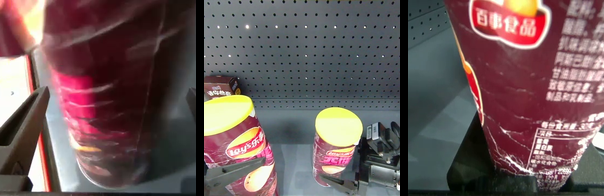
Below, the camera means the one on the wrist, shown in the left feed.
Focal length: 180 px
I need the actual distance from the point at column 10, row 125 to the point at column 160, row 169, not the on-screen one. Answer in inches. 5.2
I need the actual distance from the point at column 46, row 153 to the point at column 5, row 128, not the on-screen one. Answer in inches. 4.0
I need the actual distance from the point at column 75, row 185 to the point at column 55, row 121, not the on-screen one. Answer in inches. 2.8
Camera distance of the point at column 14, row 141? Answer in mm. 79
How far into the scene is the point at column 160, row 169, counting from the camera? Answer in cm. 16.0
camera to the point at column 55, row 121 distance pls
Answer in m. 0.198
